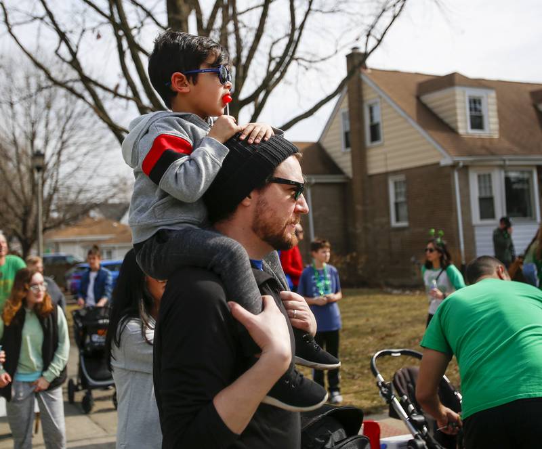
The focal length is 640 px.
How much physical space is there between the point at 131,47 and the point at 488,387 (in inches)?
273

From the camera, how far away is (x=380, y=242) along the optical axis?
24.3 m

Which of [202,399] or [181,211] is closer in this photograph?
[202,399]

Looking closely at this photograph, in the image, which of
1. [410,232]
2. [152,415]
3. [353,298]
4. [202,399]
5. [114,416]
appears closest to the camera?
[202,399]

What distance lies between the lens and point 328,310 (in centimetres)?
830

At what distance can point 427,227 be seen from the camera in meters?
22.4

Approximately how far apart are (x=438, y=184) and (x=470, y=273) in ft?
60.0

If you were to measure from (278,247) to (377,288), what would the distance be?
68.9 feet

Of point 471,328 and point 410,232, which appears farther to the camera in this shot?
point 410,232

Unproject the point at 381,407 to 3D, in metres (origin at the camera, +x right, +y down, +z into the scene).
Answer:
(1.29, 2.14, 7.48)

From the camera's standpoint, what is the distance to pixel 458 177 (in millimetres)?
21469

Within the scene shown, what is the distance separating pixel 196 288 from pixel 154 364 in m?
0.40

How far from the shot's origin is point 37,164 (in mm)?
19562

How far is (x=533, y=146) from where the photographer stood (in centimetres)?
2298

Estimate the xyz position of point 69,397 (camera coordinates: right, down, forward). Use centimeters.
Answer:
(-285, 246, 907)

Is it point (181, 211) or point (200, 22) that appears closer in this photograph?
point (181, 211)

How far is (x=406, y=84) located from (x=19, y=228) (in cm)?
1778

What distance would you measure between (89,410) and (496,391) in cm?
635

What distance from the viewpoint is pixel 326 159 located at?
26.7 m

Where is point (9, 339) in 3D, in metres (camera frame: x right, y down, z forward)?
(-2.38, 1.05, 5.83)

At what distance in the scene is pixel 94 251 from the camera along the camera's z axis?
1238 centimetres

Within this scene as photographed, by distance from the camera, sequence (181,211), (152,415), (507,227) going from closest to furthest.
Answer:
(181,211) → (152,415) → (507,227)

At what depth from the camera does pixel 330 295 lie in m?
8.32
